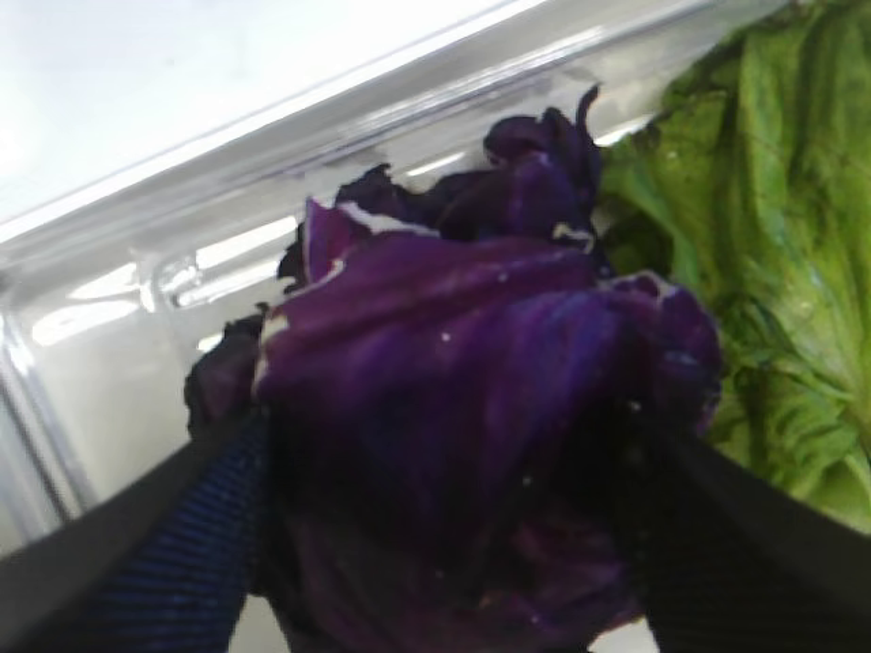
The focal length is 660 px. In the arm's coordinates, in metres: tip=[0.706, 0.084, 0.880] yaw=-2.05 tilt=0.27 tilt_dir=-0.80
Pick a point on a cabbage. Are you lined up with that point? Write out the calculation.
Cabbage: pixel (462, 408)
Going straight down, the gripper lands at: (443, 449)
Error right in the picture ≈ 0.002 m
Error up in the picture ≈ 0.012 m
Picture right, in the arm's axes = (cos(yaw), sin(yaw)) = (cos(-2.05), sin(-2.05)) = (-0.461, -0.887)
Picture up, in the arm's axes = (-sin(yaw), cos(yaw)) = (0.887, -0.461)
Move = error right × picture right + error up × picture up = 0.002 × (-0.461, -0.887) + 0.012 × (0.887, -0.461) = (0.010, -0.007) m
New position = tip + move = (0.706, 0.084) + (0.010, -0.007) = (0.716, 0.077) m
Length of the move = √(0.010² + (-0.007)²) = 0.012 m
Lined up (within 0.02 m)? 0.012 < 0.02, so yes
